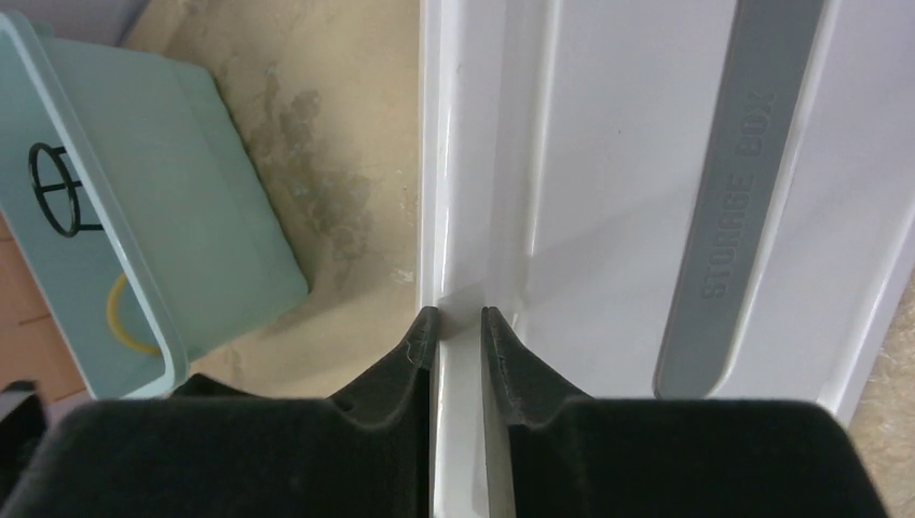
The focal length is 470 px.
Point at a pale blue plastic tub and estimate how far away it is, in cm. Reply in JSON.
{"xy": [122, 105], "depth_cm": 35.1}
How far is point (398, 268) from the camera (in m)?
0.38
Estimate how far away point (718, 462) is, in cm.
3.1
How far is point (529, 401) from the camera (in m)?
0.07
